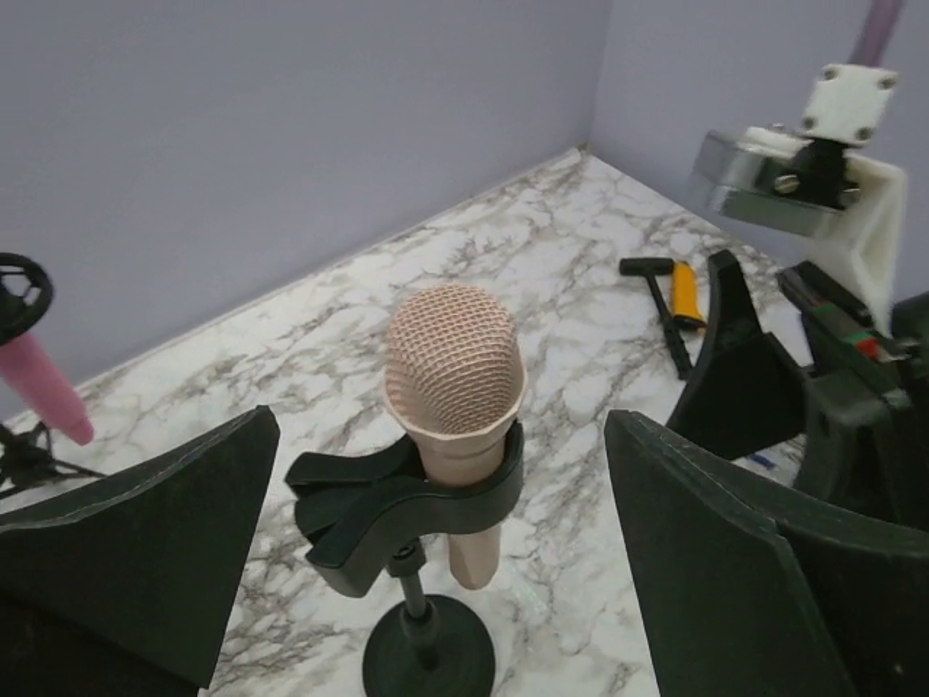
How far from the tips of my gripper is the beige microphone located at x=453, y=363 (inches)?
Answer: Distance from the fingertips to the beige microphone located at x=453, y=363: 1.1 inches.
